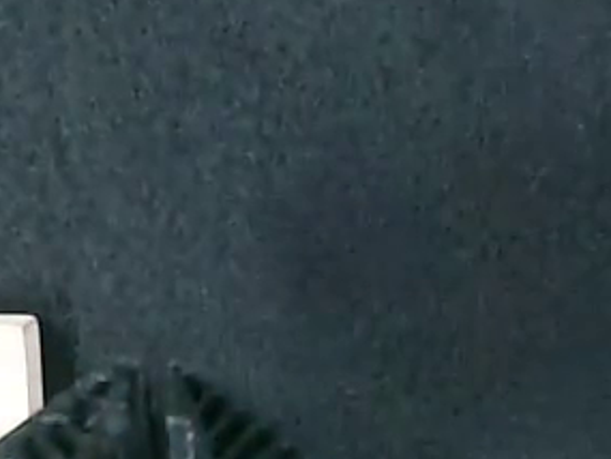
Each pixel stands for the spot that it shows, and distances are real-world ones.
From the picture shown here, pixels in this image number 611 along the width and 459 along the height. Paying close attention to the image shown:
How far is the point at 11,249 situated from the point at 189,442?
0.050m

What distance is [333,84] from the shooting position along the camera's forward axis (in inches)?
5.67

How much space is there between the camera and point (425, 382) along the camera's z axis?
0.490 ft

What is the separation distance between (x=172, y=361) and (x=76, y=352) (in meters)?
0.015

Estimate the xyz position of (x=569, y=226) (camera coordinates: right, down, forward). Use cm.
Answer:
(3.9, 0.0, 14.7)

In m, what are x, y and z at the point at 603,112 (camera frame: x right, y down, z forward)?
(0.043, -0.017, 0.146)

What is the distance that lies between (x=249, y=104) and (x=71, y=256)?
35mm

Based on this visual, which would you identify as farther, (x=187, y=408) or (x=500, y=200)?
(x=500, y=200)

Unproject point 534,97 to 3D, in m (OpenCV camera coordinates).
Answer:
(0.033, -0.019, 0.145)

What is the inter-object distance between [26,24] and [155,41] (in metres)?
0.019

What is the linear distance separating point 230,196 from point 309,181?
0.039ft

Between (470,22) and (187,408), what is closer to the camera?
(187,408)

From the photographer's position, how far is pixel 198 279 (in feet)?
0.480

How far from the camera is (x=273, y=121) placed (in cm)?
14.4

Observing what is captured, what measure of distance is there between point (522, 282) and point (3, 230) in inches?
3.08

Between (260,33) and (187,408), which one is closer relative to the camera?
(187,408)

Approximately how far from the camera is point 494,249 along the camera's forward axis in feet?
0.484

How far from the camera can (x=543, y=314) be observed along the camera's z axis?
149 mm

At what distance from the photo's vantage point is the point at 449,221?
0.482ft

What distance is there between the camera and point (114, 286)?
0.479ft

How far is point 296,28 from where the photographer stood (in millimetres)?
143
